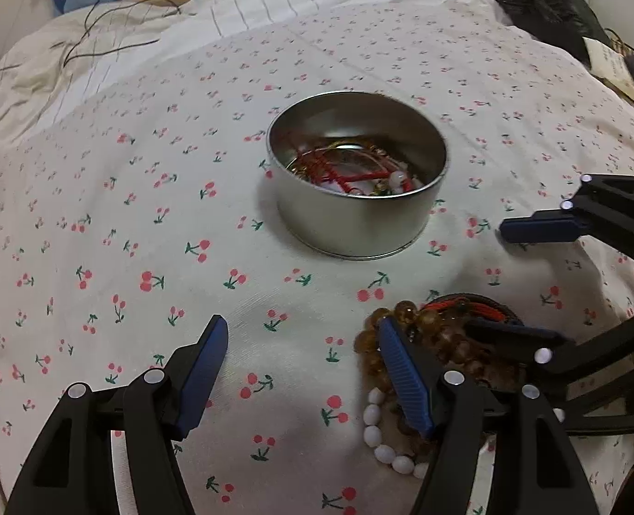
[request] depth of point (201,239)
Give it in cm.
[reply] Its depth is about 15.8 centimetres.
